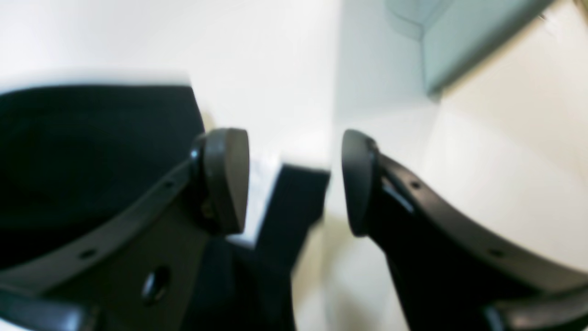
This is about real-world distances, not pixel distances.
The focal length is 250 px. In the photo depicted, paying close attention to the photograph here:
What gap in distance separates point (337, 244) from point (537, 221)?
279 millimetres

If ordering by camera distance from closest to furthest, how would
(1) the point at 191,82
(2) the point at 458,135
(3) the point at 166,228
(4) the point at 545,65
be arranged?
(3) the point at 166,228
(1) the point at 191,82
(2) the point at 458,135
(4) the point at 545,65

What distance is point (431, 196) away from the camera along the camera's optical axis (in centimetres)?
7.3

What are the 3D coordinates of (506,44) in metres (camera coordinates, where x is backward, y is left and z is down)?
(-0.258, -0.220, -0.126)

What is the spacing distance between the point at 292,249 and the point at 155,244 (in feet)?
0.509

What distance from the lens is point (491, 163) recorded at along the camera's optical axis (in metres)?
0.320

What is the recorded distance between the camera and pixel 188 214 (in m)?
0.082

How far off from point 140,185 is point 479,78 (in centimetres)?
46.1

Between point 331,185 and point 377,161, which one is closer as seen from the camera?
point 377,161

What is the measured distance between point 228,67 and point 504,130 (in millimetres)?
378

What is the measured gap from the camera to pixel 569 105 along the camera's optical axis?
44.1cm

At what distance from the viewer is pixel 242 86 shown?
0.808 ft

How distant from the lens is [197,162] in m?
0.085

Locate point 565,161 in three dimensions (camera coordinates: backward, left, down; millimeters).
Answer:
(-376, -412, -7)

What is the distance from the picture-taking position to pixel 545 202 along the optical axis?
32.7cm

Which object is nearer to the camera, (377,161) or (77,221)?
(377,161)

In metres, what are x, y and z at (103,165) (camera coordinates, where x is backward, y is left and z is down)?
(-0.189, 0.145, 0.000)

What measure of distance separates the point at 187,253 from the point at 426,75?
1.187 ft

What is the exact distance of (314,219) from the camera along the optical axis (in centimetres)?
22.4

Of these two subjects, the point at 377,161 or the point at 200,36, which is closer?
the point at 377,161

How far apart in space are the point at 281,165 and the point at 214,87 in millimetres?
97

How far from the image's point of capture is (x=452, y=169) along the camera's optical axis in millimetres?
295

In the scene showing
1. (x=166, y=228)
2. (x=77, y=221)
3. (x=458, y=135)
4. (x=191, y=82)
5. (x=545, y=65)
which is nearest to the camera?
(x=166, y=228)
